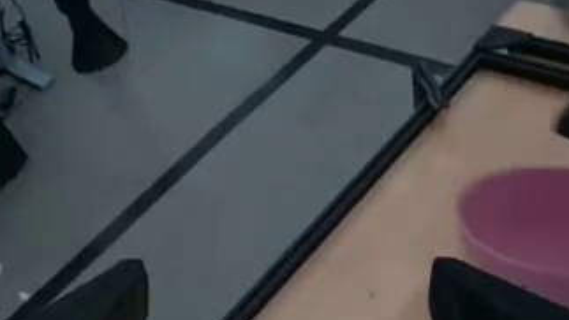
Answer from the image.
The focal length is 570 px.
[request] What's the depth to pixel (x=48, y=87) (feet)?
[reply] Around 8.3 feet
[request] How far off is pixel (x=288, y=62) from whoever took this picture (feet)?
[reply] Around 7.4 feet
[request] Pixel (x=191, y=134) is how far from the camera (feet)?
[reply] Around 6.8 feet
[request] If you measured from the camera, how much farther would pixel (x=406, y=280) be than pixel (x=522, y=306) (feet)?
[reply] Around 1.8 feet
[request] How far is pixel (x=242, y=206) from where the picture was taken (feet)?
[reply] Around 5.8 feet
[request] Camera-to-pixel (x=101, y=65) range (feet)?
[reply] Around 8.3 feet
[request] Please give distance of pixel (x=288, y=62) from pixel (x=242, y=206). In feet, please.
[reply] Around 2.4 feet
